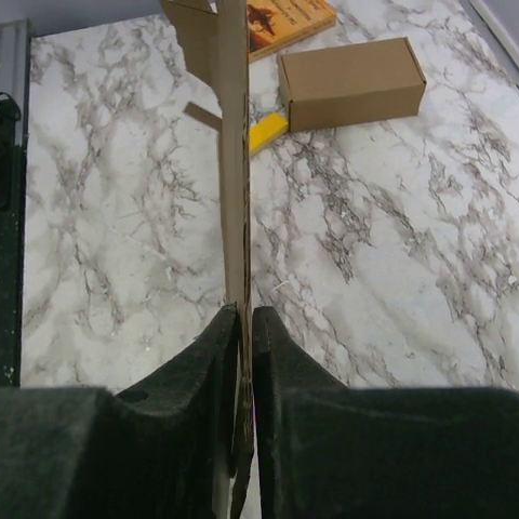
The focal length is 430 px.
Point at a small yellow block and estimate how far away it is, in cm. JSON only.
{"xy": [271, 127], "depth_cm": 57.3}
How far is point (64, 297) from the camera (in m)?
0.50
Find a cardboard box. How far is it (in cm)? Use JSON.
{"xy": [366, 81], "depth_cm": 55.1}
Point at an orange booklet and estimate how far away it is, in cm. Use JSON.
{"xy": [279, 22], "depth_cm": 65.7}
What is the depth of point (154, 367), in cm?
45.6
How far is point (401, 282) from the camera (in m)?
0.48
